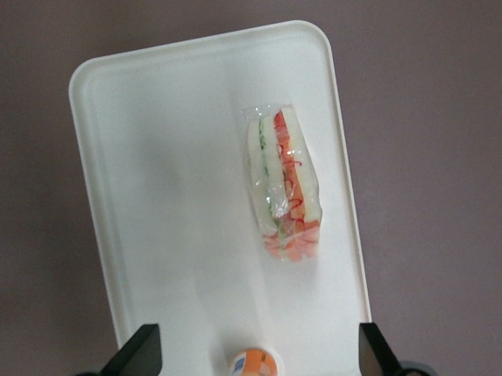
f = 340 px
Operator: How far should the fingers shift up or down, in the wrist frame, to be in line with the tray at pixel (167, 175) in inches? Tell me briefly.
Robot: Nudge it 2.5in up.
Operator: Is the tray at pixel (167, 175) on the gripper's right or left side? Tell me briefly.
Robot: Hmm, left.
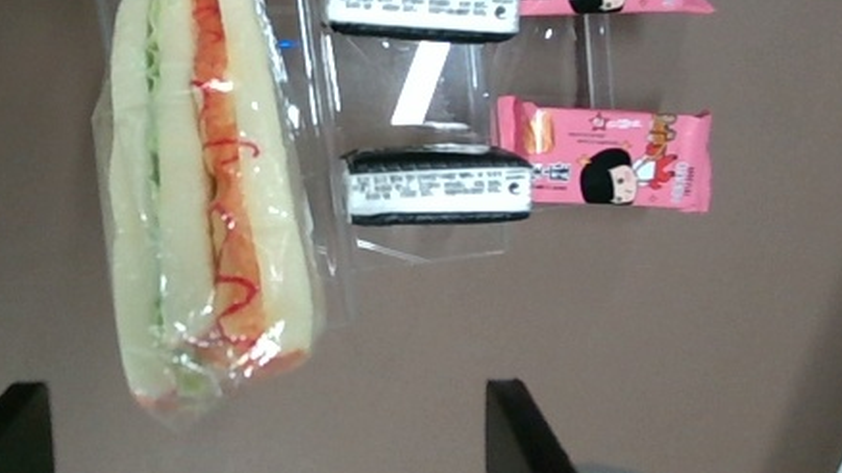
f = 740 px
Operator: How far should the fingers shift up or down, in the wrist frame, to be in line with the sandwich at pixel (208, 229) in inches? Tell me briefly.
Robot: Nudge it 0.9in up.
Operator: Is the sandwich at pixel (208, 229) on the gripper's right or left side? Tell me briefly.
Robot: Hmm, left.
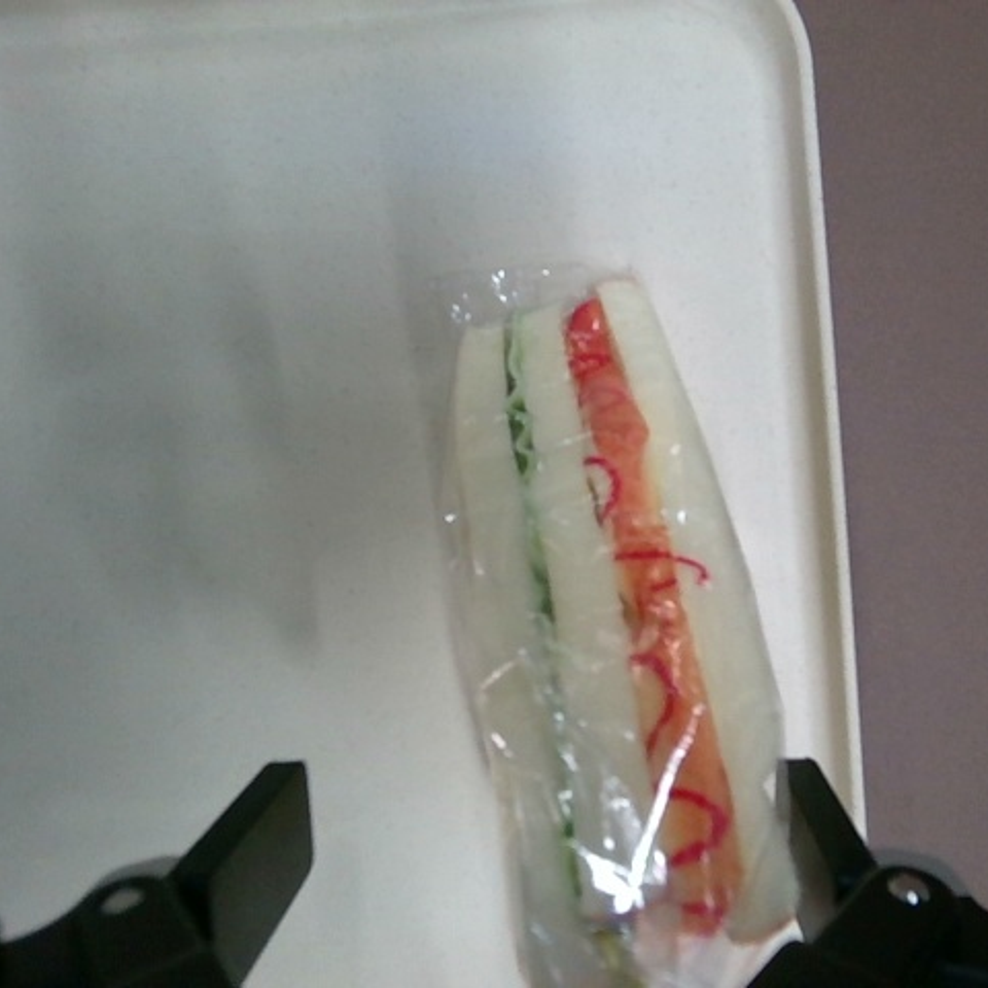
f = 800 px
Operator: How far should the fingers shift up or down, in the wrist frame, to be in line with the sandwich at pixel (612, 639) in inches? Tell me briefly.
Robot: Nudge it 1.2in up.
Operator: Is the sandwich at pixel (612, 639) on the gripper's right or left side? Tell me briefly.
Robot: Hmm, right.
